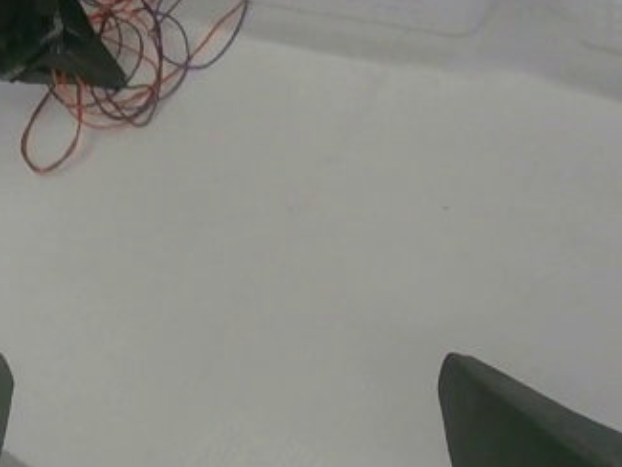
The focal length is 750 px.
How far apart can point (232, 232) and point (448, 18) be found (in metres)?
0.19

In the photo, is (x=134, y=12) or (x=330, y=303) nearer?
(x=330, y=303)

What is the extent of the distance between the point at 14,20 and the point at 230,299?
248 mm

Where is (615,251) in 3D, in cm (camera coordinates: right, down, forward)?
(16.5, 1.1, 42.7)

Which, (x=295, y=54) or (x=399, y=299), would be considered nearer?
(x=399, y=299)

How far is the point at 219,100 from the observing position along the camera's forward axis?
21.99 inches

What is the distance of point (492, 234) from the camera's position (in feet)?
1.48

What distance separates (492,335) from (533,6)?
0.23 m

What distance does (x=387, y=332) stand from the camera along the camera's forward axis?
43.5 centimetres

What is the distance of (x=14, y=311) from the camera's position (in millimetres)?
512

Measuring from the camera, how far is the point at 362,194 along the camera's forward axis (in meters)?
0.49

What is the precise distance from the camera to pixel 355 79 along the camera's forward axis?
0.53 metres

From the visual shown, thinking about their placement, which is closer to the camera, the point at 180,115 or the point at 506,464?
the point at 506,464

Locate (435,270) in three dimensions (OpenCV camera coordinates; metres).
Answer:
(0.072, 0.022, 0.447)

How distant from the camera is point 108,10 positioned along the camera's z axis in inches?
24.60

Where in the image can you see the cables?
[129, 25]

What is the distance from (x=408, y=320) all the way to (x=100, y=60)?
31.0 centimetres

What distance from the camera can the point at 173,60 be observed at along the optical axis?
59.2 cm
